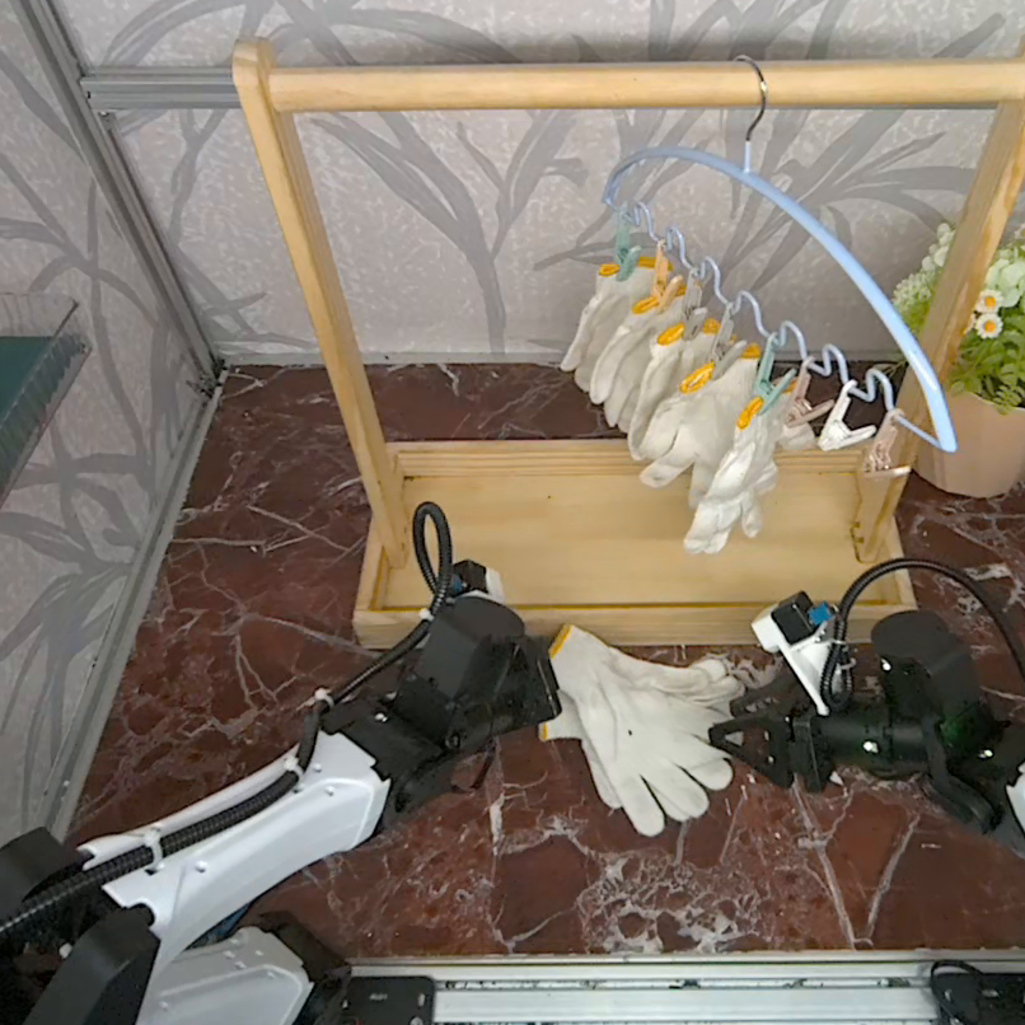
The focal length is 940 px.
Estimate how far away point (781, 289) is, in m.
1.197
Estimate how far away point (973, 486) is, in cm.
108.0
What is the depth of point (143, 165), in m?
1.036
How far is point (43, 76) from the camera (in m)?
0.921
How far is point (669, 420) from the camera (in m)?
0.889
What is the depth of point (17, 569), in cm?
90.1
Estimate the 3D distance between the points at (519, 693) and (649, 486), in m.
0.266
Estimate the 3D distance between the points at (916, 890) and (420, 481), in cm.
66.4
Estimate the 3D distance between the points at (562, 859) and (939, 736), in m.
0.363
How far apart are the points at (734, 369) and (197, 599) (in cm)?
63.4
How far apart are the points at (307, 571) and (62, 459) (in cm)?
27.2
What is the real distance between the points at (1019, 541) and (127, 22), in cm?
108.2
